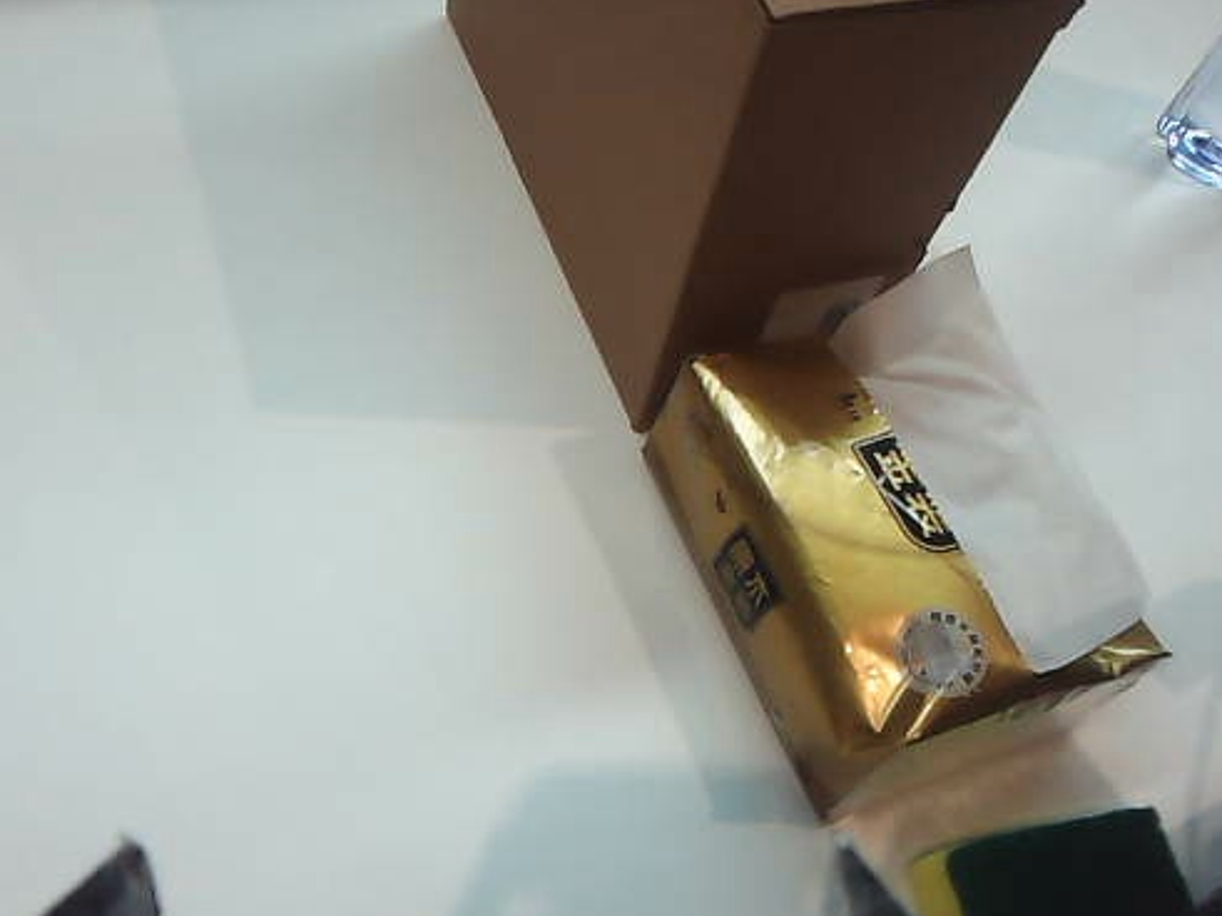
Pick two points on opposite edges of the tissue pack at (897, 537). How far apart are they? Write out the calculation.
Actual size ≈ 12.5 cm
Opposite edges: (805, 343), (985, 720)
Apparent size = √((985 − 805)² + (720 − 343)²) = 418 px
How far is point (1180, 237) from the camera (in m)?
0.52
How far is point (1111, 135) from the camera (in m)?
0.56
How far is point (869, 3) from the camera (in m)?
0.27
